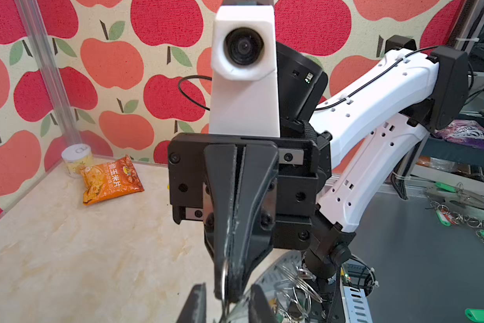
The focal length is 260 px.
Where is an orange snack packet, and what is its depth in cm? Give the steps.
Position in the image: (111, 179)
Edge pixels: (105, 163), (114, 198)
Span in the image = sqrt((114 - 105)**2 + (198 - 163)**2) = 36 px
Physical span ~ 9.8 cm
Depth = focal length * physical span / span in the image = 260 * 9.8 / 36 = 70.8 cm
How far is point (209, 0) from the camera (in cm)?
61.0
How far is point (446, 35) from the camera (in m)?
0.567
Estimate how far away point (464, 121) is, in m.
0.754
